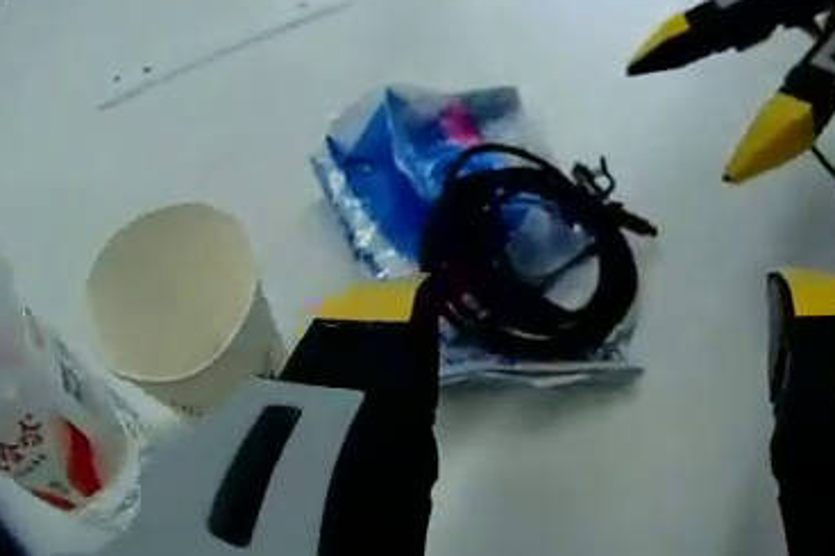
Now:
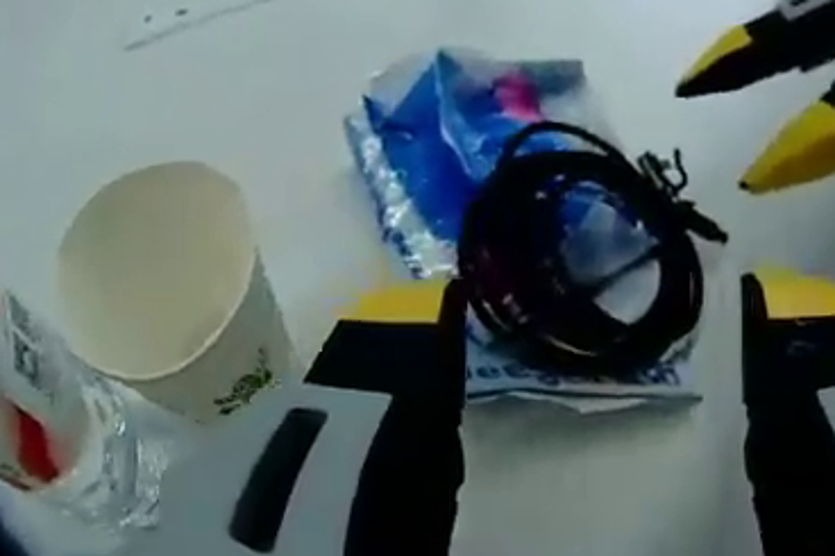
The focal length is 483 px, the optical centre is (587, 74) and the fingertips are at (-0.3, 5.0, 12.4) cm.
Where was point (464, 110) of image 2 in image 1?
[414, 140]
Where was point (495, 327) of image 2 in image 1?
[458, 323]
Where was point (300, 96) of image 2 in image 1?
[265, 139]
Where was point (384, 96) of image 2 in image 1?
[344, 135]
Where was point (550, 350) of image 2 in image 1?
[507, 338]
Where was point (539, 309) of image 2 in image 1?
[495, 304]
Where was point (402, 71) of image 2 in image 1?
[357, 111]
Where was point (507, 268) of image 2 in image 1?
[462, 273]
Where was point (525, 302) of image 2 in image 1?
[482, 300]
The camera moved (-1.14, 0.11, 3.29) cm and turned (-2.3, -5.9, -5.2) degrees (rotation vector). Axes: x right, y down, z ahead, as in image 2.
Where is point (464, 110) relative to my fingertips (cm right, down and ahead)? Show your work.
Same point in image 1: (414, 140)
Lens distortion: small
Without the rotation = (414, 140) rotated by (2.3, 5.9, 5.2) degrees = (465, 105)
Parallax in y = 105 - 110 = -5 px, too small to triangulate
Depth ≈ 23.9 cm
Right of the camera ≈ -6.3 cm
Down from the camera ≈ 1.8 cm
From the fingertips = (right, down, depth) - fingertips = (-6.3, 1.8, 23.9) - (-0.3, 5.0, 12.4) = (-6.0, -3.2, 11.5) cm
Would the fingertips close on that exact spot? no
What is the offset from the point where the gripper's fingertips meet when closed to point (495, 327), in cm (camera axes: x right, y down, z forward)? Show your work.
Same point in image 1: (458, 323)
Lens distortion: large, but it has little effect on this depth
Without the rotation = (458, 323) rotated by (2.3, 5.9, 5.2) degrees = (492, 284)
Parallax in y = 284 - 327 = -43 px
Pixels from centre = 284 - 74 = 210 px
Depth = (focal length * move down - pixels from centre * move ahead) / parallax = (483 * 0.11 - 210 * 3.29) / (-43) = (53.13 - 690.9) / (-43) = -637.77 / (-43) = 14.8 cm
Right of the camera ≈ -3.2 cm
Down from the camera ≈ 8.7 cm
From the fingertips = (right, down, depth) - fingertips = (-3.2, 8.7, 14.8) - (-0.3, 5.0, 12.4) = (-2.9, 3.7, 2.4) cm
Would the fingertips close on that exact spot? no
